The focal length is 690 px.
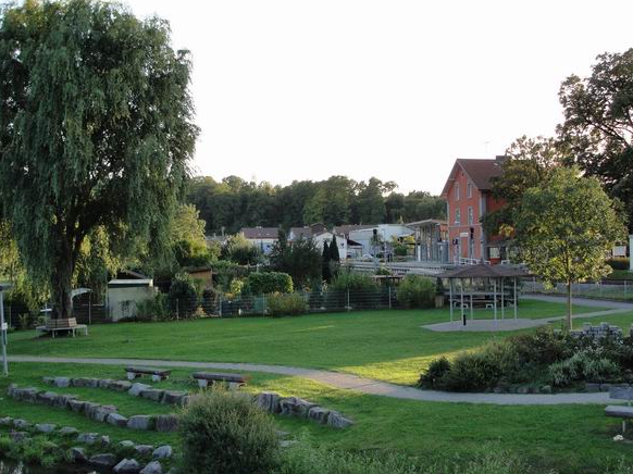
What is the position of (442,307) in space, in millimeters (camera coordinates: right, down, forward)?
(7052, 3936, 38731)

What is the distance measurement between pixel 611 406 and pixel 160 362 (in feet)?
46.0

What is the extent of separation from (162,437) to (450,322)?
17.7 meters

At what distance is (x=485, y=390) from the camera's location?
1409 cm

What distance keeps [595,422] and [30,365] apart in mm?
17723

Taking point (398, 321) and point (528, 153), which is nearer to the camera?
point (398, 321)

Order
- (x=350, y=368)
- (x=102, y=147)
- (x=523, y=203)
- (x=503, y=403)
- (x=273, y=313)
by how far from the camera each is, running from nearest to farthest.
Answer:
(x=503, y=403) → (x=350, y=368) → (x=523, y=203) → (x=102, y=147) → (x=273, y=313)

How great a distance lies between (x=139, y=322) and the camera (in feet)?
123

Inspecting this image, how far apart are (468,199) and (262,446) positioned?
5793cm

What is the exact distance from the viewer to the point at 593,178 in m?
22.9

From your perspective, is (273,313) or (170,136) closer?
(170,136)

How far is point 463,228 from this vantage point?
66512 millimetres

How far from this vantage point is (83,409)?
645 inches

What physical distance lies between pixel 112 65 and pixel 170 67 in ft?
7.50

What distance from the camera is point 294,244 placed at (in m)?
50.0

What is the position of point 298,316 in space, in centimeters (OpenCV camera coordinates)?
(-97, 435, 3776)

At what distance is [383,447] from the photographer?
10.7m

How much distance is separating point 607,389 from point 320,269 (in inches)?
1457

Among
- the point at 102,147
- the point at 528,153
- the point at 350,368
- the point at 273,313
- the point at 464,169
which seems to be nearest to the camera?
the point at 350,368

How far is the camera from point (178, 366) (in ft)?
64.9

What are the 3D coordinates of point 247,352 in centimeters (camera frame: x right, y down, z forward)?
(-221, 372, 2233)

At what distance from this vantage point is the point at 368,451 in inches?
416

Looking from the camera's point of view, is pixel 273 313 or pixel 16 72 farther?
pixel 273 313
